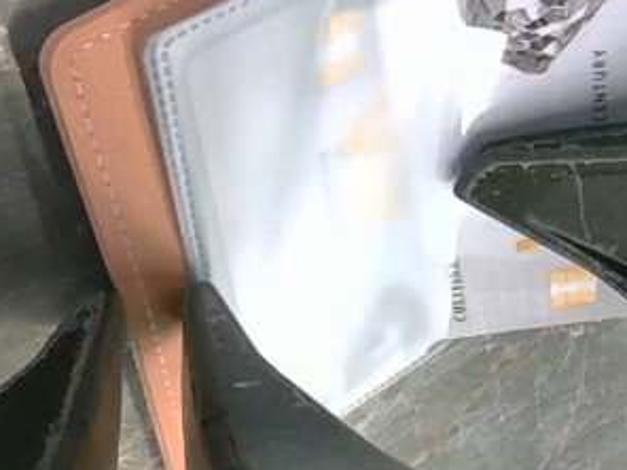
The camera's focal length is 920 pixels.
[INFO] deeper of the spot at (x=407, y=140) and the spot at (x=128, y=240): the spot at (x=407, y=140)
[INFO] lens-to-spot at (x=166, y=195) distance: 13.7 centimetres
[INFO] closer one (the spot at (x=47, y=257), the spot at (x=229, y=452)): the spot at (x=229, y=452)
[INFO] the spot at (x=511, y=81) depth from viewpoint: 15.5 centimetres
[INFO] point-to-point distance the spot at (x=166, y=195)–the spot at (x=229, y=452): 6.2 centimetres
